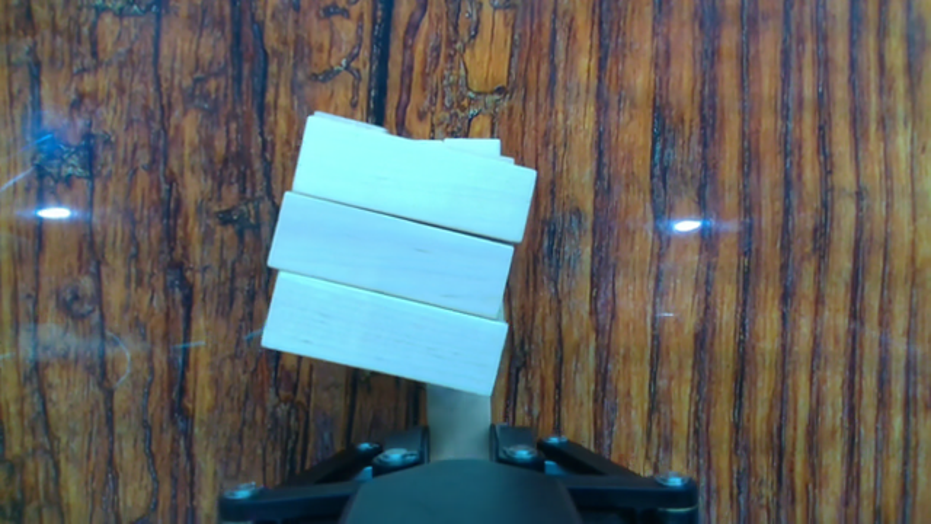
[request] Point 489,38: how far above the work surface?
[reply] 0.0 cm
